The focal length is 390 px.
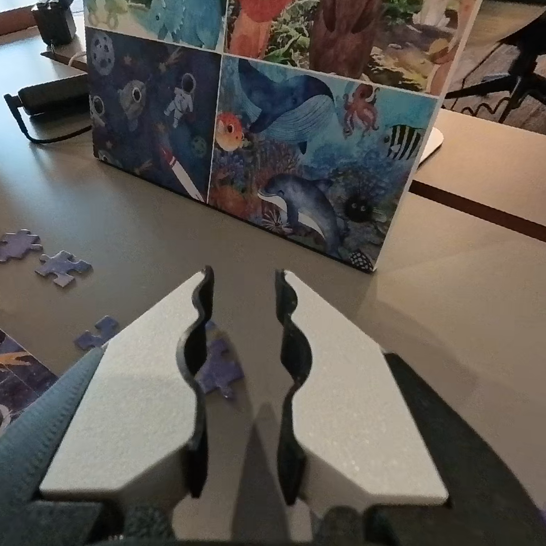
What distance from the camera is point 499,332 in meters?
0.244

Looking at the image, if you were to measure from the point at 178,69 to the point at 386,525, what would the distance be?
12.85 inches

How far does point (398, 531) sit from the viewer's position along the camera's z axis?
56 millimetres

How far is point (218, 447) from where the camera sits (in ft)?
0.611

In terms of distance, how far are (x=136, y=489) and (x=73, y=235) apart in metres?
0.290

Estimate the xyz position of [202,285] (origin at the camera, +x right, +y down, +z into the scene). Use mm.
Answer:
(-22, 4, 120)

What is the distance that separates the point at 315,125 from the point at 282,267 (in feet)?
0.315

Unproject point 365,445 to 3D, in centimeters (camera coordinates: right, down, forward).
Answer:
(1.7, 3.2, 7.0)

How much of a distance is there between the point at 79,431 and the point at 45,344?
0.193m

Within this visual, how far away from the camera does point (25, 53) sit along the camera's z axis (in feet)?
2.091

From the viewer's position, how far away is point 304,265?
28.4 cm

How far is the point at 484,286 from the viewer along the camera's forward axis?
10.67 inches

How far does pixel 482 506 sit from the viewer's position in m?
0.061

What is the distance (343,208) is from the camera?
27.1cm

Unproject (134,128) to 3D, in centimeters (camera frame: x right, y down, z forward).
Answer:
(-12.5, -12.7, 34.8)

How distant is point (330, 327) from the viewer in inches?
4.01
